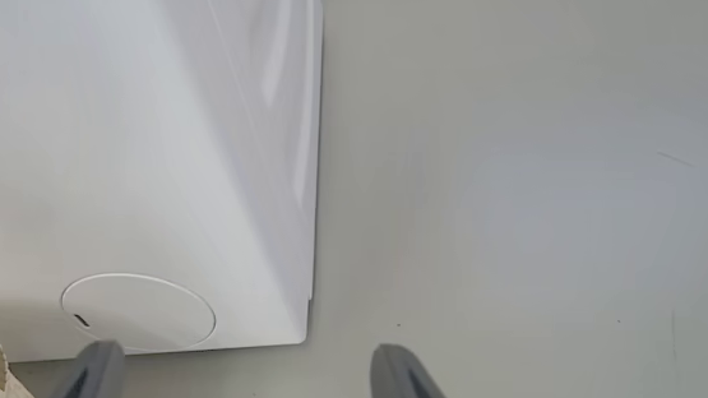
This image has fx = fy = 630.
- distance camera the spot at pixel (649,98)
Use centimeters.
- 57.3 cm.
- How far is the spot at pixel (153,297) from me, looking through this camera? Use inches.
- 15.8 in.
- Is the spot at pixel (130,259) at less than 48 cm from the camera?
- Yes.
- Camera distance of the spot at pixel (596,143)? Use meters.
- 0.552 m.
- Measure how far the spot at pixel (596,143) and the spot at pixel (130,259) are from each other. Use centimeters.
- 38.4 cm.
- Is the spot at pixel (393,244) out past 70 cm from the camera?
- No.
